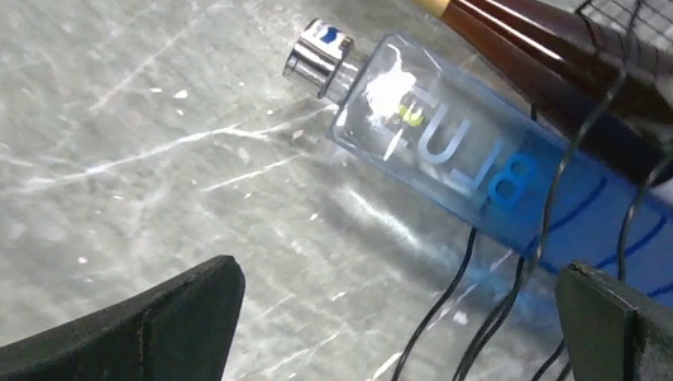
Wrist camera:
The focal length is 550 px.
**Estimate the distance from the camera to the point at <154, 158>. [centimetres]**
roughly 31.7 centimeters

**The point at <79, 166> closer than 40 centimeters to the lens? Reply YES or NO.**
YES

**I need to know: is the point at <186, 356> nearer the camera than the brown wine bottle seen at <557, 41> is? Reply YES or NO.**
YES

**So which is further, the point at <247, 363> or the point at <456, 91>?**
the point at <247, 363>

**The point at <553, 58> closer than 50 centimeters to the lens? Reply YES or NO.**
YES

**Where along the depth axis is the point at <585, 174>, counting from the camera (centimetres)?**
roughly 25.7 centimeters

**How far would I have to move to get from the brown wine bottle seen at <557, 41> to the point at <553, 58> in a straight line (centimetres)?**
roughly 1.0 centimeters

